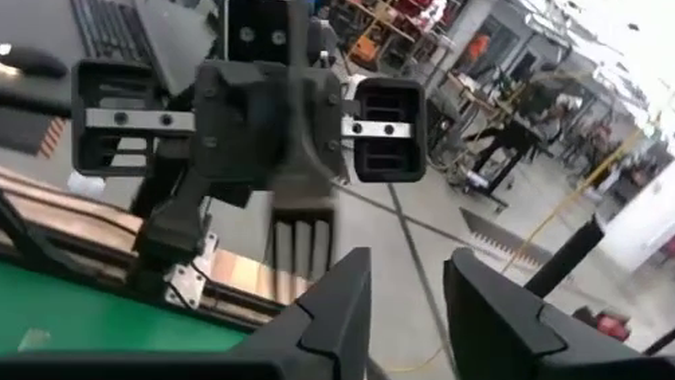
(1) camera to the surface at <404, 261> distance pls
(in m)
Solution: 3.006 m
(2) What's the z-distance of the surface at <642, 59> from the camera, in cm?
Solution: 423.8 cm
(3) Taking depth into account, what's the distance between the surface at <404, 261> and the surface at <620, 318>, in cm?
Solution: 180.5 cm
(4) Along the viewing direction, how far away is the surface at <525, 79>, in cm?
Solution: 483.2 cm
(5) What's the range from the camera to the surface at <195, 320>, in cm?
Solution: 70.0 cm
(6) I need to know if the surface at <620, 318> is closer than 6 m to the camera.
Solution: yes
